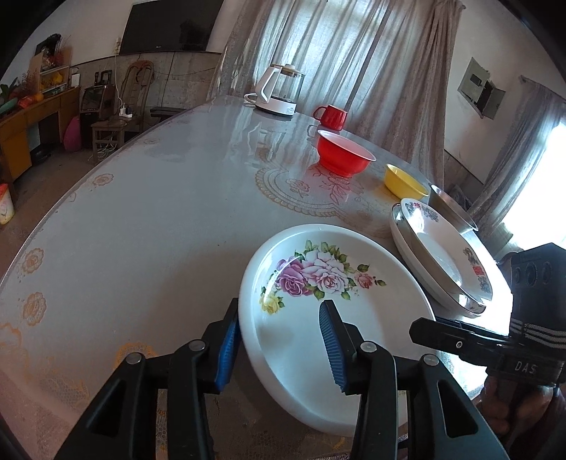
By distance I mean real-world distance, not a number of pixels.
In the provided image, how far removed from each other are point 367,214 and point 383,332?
18.2cm

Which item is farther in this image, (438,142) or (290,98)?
(438,142)

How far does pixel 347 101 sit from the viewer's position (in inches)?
59.92

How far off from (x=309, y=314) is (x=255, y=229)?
8.8cm

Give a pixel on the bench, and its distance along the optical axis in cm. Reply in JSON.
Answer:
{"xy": [141, 230], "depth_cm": 14.6}

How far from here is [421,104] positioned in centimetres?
130.5

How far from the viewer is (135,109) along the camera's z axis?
1.413 m

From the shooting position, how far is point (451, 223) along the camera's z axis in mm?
382

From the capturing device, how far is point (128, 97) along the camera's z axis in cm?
132.0

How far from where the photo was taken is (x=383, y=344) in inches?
5.35

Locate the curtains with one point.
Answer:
[353,53]

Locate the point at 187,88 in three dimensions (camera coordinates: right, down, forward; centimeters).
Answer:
(-85.5, -145.0, 146.0)

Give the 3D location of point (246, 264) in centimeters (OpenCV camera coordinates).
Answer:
(-2.5, 1.3, 15.8)

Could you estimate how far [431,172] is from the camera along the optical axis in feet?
5.501

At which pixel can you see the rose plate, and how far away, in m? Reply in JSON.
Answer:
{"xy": [377, 312], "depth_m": 0.155}

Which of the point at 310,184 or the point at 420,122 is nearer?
the point at 310,184

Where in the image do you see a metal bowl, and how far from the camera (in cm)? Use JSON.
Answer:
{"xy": [451, 209], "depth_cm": 35.6}

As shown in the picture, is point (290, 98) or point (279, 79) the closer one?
point (279, 79)

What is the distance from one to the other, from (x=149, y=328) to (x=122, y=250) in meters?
0.065

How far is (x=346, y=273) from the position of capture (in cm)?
17.0

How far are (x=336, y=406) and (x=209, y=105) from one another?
25.85 inches
